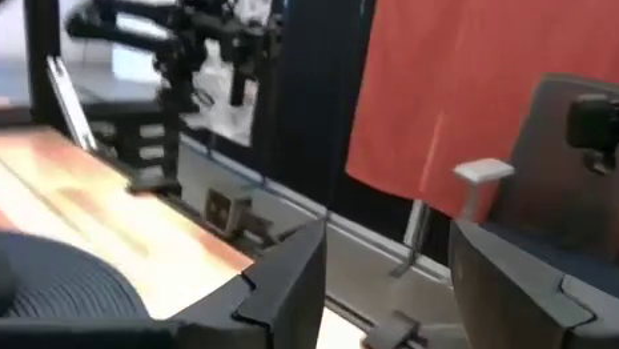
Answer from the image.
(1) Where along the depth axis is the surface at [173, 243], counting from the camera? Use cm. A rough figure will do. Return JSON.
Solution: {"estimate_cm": 46}
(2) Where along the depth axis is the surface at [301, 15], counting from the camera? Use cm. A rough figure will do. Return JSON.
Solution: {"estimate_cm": 222}
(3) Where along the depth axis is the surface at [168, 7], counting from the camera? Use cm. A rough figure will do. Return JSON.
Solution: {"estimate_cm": 85}
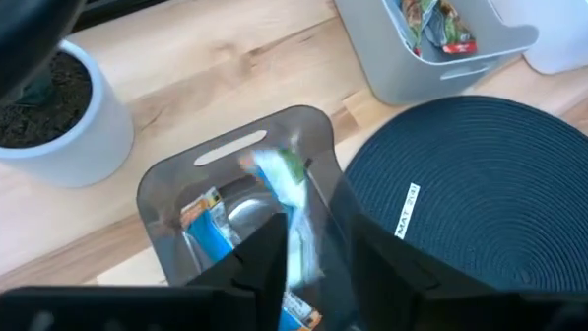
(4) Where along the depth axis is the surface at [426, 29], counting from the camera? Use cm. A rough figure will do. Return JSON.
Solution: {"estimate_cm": 37}
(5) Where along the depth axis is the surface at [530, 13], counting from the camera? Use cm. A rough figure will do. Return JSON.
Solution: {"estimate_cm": 37}
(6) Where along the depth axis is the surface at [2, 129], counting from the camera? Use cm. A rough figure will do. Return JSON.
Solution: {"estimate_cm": 20}
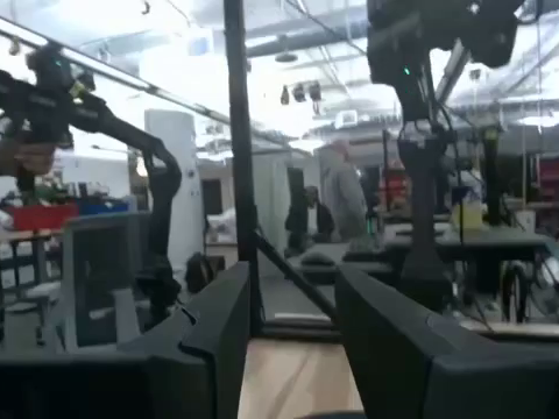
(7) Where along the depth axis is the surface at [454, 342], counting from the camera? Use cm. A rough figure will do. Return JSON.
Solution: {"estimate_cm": 6}
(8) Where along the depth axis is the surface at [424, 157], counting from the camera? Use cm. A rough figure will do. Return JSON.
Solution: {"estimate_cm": 76}
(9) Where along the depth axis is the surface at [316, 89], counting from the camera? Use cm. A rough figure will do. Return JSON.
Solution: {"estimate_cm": 464}
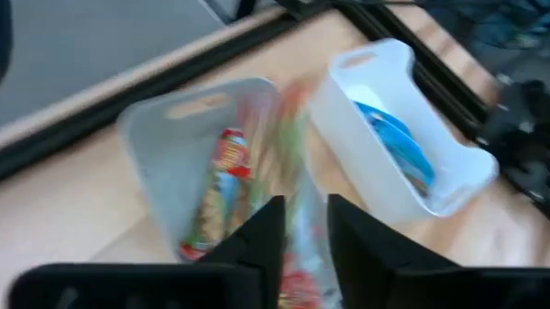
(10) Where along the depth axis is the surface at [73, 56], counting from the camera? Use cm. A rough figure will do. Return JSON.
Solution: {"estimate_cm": 118}
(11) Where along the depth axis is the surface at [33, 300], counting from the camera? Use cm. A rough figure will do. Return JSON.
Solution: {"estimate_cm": 4}
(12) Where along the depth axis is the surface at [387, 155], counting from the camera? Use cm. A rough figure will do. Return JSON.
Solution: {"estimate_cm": 29}
